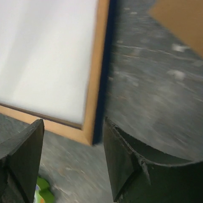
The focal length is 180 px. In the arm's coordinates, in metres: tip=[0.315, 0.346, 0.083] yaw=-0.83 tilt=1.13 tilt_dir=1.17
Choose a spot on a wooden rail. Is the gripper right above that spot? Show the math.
Wooden rail: pixel (95, 76)
Spot straight below the gripper: (118, 121)
Error right in the image ≈ -0.016 m
Error up in the image ≈ 0.050 m
Image right, in the arm's axes = (cos(yaw), sin(yaw)) = (cos(-0.83), sin(-0.83)) = (0.675, -0.738)
Image up, in the arm's axes = (-sin(yaw), cos(yaw)) = (0.738, 0.675)
Move = error right × image right + error up × image up = -0.016 × (0.675, -0.738) + 0.050 × (0.738, 0.675) = (0.026, 0.046) m
New position = tip + move = (0.315, 0.346) + (0.026, 0.046) = (0.341, 0.392) m
Length of the move = √(0.026² + 0.046²) = 0.053 m
Lined up (within 0.02 m)? 0.053 ≥ 0.02, so no
